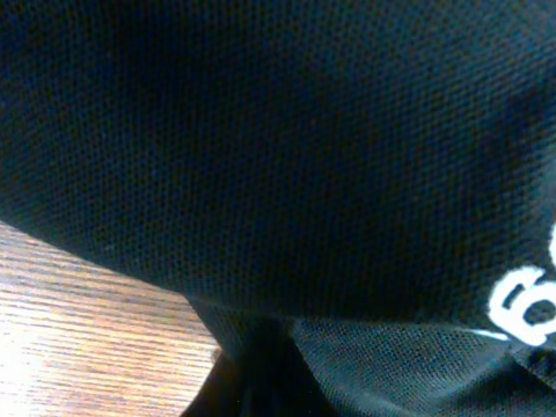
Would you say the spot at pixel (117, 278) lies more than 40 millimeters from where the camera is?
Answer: yes
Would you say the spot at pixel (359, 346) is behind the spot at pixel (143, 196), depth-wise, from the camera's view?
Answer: yes
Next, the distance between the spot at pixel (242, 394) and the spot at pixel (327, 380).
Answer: 47 millimeters
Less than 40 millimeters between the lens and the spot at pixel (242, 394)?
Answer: no
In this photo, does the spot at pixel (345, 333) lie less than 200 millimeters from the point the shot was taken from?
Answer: yes
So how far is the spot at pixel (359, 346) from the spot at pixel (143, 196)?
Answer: 65 millimeters
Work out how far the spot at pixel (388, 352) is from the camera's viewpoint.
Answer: 95 millimeters
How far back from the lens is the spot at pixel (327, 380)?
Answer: 102 millimeters
